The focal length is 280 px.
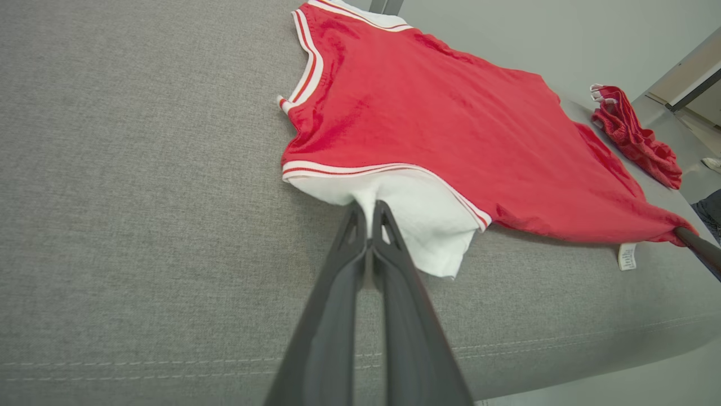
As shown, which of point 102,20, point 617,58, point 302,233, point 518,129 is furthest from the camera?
point 617,58

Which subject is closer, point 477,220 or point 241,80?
point 477,220

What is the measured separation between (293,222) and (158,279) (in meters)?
0.079

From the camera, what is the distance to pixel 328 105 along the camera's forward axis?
231mm

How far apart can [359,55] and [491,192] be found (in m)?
0.193

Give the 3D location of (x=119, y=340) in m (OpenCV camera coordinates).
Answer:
(-0.116, 0.071, 0.125)

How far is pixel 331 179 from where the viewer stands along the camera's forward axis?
0.569ft

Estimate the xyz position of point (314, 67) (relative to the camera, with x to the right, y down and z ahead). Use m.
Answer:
(-0.042, -0.118, 0.255)

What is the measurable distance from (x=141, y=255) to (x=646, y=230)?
0.450 meters

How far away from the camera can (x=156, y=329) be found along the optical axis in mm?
133

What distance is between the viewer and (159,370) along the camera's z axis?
0.126 m

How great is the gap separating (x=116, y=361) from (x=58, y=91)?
0.176 m

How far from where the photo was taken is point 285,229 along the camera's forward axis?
0.176 metres

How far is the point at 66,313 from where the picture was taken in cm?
12.2

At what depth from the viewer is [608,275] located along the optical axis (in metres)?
0.267

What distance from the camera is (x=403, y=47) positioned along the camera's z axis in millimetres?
347

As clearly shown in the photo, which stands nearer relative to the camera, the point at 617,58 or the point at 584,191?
the point at 584,191

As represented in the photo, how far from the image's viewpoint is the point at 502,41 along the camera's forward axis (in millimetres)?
776

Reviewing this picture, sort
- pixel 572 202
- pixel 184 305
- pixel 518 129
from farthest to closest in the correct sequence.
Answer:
1. pixel 518 129
2. pixel 572 202
3. pixel 184 305

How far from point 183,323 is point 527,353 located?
23.4 cm

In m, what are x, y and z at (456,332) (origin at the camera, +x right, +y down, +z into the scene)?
(0.067, 0.096, 0.187)

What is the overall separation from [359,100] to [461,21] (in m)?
0.663

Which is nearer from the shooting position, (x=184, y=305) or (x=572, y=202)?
(x=184, y=305)
